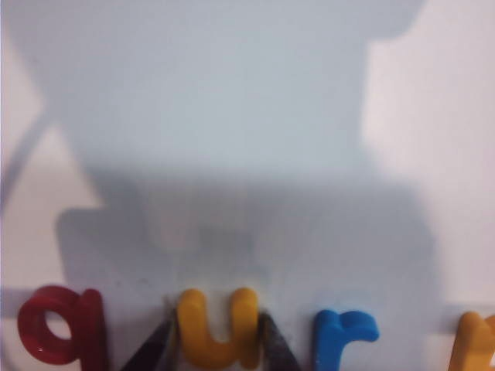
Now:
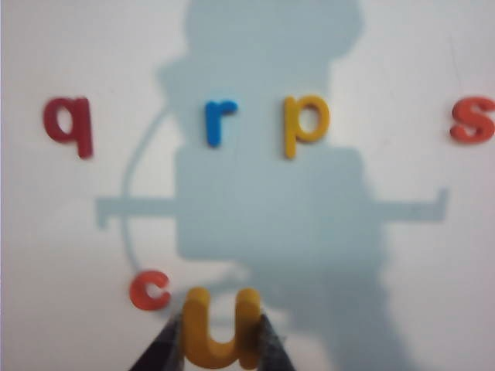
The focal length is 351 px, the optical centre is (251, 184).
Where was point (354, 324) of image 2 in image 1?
out of view
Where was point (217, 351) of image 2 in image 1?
moved
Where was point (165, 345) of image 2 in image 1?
on the gripper
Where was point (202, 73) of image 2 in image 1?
[315, 266]
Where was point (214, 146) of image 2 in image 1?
out of view
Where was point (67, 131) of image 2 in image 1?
[64, 339]
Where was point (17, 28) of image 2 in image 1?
out of view
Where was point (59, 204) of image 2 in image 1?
out of view
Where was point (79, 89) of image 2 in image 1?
[84, 277]
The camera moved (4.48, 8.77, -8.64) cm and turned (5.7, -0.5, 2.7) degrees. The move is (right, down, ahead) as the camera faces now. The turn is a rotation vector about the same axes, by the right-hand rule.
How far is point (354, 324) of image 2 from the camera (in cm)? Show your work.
In image 1: out of view, so can't triangulate
Estimated depth ~ 20.7 cm
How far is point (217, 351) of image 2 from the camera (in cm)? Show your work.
In image 1: it moved, so can't triangulate
Estimated depth ~ 9.9 cm
